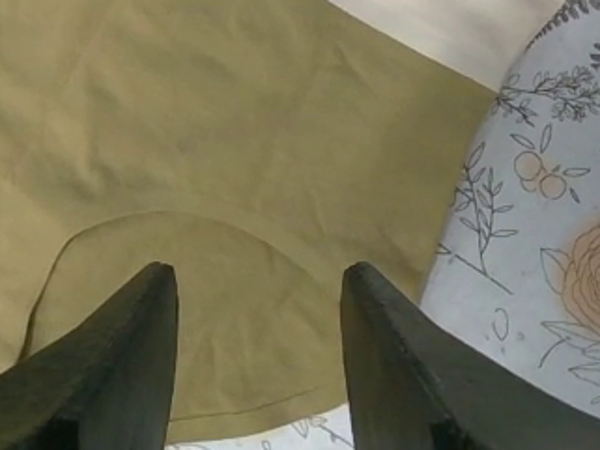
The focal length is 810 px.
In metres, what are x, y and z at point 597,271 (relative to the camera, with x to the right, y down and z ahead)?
(0.097, 0.015, 0.271)

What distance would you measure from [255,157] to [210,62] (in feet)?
0.13

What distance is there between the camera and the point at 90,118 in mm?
316

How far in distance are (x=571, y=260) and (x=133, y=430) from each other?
0.669ft

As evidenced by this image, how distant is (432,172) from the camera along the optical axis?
28.2 centimetres

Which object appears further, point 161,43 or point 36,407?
point 161,43

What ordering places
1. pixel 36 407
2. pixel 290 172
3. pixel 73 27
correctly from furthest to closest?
pixel 73 27 → pixel 290 172 → pixel 36 407

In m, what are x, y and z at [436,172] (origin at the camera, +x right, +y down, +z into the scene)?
(0.047, -0.018, 0.281)

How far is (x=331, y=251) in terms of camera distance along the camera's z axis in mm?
293

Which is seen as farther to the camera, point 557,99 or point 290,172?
point 290,172

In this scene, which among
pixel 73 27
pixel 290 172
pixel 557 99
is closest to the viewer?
pixel 557 99

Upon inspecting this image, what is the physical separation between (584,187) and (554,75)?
3.8 centimetres

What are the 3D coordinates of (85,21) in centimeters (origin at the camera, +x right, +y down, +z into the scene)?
(-8.6, -8.1, 31.4)

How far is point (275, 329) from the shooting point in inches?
11.90

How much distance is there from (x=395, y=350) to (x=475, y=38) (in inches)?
7.78

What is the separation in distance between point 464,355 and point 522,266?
0.614ft

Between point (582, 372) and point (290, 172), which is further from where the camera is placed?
point (290, 172)

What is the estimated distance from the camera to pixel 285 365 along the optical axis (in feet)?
0.99

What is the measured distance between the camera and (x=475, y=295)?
282 mm

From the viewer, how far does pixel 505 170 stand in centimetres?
27.6

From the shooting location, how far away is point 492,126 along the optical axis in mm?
276

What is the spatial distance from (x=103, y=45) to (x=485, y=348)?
0.18 metres

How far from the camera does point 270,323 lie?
303 mm
